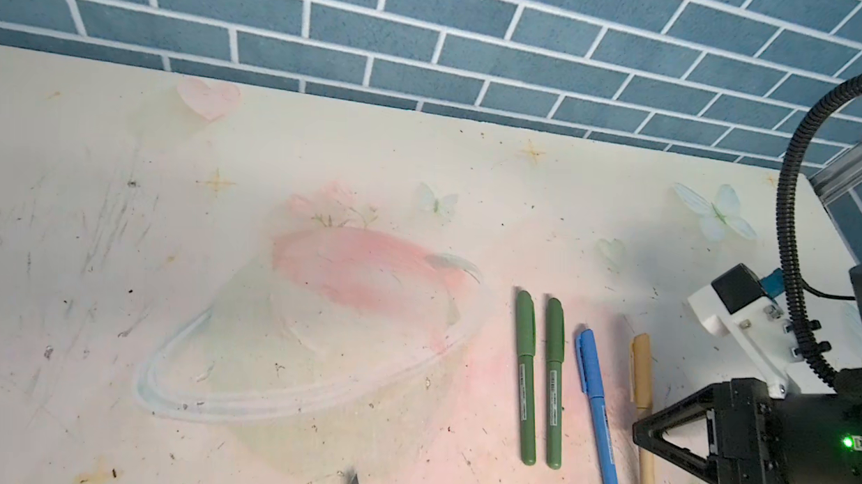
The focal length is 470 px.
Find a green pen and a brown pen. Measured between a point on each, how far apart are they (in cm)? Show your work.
Green pen: at (522, 300), depth ≈ 42.3 cm
Brown pen: at (643, 390), depth ≈ 41.4 cm
Gap in the image plane ≈ 12.8 cm
Depth gap = 42.3 - 41.4 = 0.9 cm
Distance = sqrt(gap in the image plane^2 + depth gap^2) = sqrt(12.8^2 + 0.9^2) = 12.8 cm
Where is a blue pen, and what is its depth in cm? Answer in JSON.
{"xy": [587, 355], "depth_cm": 41.5}
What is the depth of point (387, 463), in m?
0.334
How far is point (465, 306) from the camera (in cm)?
41.3
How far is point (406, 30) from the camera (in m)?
0.444
